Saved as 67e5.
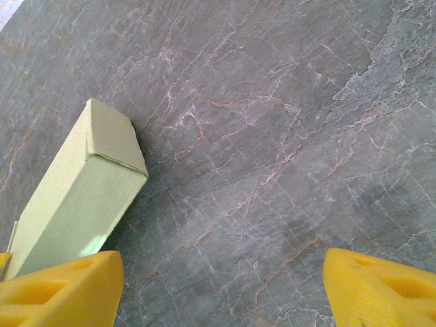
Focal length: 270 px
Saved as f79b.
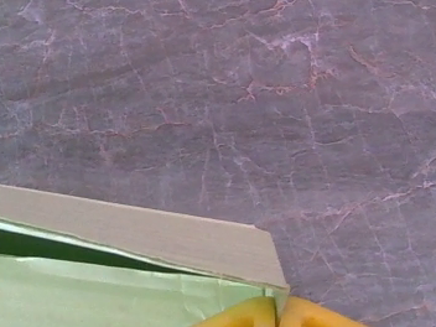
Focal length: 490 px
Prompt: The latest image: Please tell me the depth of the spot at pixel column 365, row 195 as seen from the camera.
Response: Measured from the camera, the spot at pixel column 365, row 195 is 21.5 cm away.

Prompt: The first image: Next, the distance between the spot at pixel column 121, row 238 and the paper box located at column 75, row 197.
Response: The direct distance between the spot at pixel column 121, row 238 and the paper box located at column 75, row 197 works out to 8.7 cm.

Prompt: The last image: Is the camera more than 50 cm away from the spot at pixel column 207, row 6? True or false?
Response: false

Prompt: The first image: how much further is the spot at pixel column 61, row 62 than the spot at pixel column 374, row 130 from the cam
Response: Taking the spot at pixel column 374, row 130 as the reference, the spot at pixel column 61, row 62 is farther away by 19.4 cm.

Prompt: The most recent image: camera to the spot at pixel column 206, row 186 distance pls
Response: Along the camera's viewing axis, the spot at pixel column 206, row 186 is 22.6 cm out.

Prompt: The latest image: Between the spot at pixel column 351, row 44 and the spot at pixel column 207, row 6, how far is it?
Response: The real-world distance between the spot at pixel column 207, row 6 and the spot at pixel column 351, row 44 is approximately 7.8 cm.

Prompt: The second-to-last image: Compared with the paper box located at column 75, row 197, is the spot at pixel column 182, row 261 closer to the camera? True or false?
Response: false

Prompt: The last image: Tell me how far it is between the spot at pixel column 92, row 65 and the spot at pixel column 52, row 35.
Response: The distance of the spot at pixel column 92, row 65 from the spot at pixel column 52, row 35 is about 2.9 cm.

